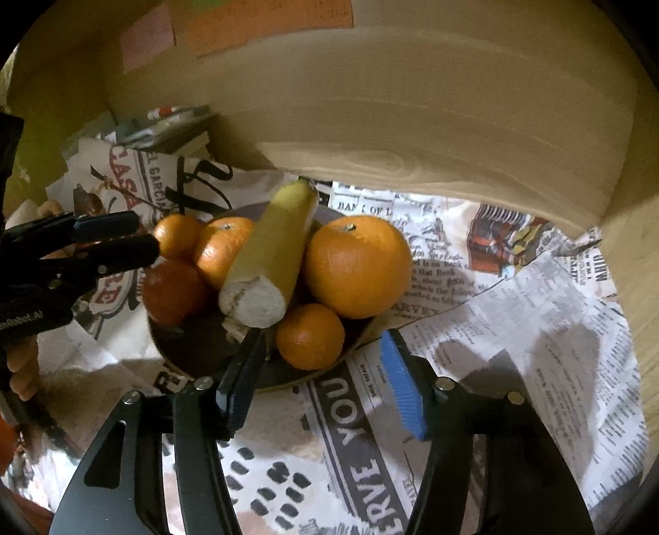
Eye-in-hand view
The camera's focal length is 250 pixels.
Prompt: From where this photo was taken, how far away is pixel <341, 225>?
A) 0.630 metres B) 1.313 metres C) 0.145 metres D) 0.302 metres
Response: C

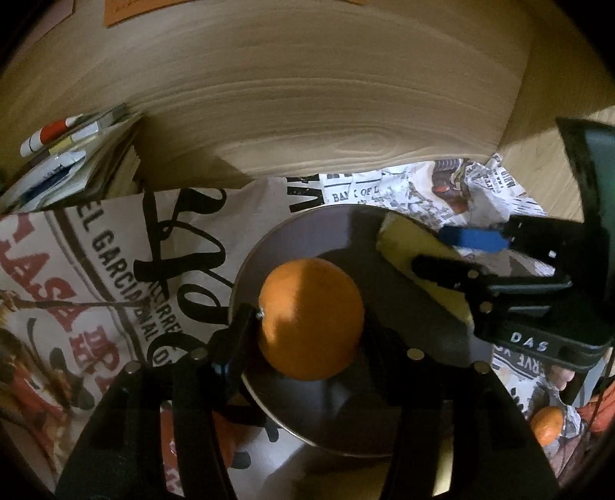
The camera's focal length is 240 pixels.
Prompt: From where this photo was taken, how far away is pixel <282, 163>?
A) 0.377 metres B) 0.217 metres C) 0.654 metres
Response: B

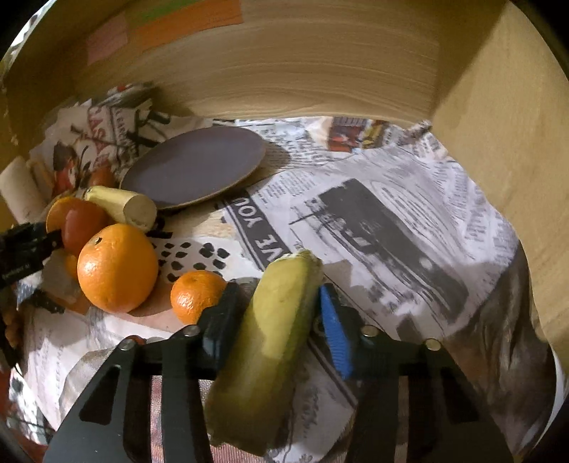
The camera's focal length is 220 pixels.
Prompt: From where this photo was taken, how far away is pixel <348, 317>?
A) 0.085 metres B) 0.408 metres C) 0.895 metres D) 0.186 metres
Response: A

